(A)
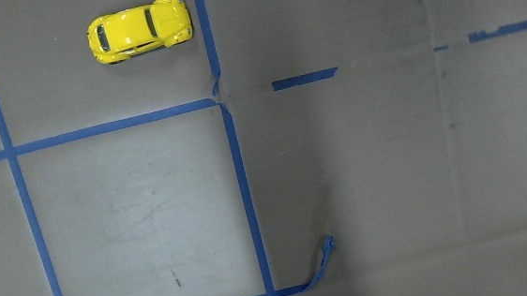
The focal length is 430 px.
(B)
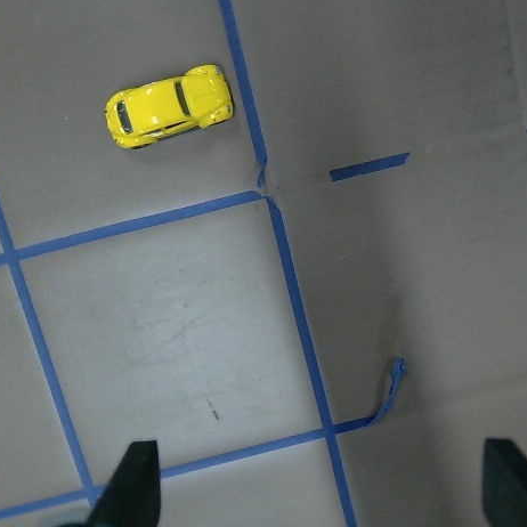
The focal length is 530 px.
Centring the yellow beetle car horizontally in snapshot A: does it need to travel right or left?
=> right
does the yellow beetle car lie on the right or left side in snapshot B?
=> left
